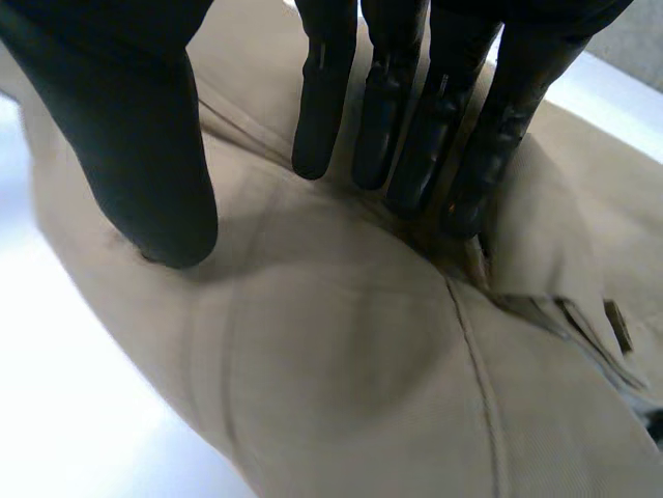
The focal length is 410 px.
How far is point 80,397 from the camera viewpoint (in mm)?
227

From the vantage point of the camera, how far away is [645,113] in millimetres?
511

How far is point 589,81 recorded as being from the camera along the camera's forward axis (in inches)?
21.66

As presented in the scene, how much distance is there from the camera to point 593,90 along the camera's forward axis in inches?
20.83

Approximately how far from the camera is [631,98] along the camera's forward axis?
538mm

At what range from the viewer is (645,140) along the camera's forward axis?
0.46 metres

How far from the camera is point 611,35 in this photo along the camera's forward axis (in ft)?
1.97

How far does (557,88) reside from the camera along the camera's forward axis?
20.35 inches
